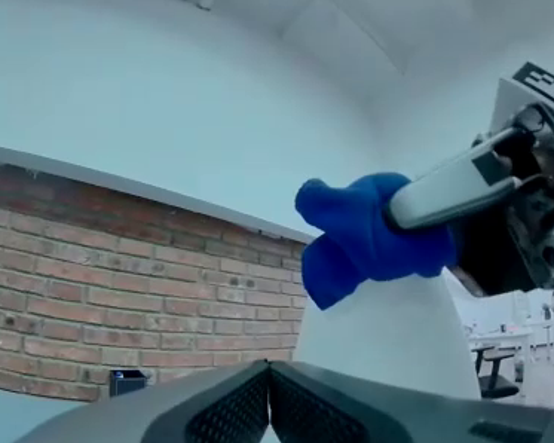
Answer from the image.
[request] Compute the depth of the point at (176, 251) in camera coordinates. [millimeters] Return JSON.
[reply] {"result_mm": 760}
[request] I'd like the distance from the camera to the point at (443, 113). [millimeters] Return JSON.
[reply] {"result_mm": 1565}
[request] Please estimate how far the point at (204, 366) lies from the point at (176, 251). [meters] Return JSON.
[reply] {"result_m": 0.426}
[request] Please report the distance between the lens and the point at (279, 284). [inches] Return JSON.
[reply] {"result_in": 38.8}
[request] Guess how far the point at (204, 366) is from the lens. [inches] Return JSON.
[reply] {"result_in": 26.3}
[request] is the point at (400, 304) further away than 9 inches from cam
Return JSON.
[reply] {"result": false}
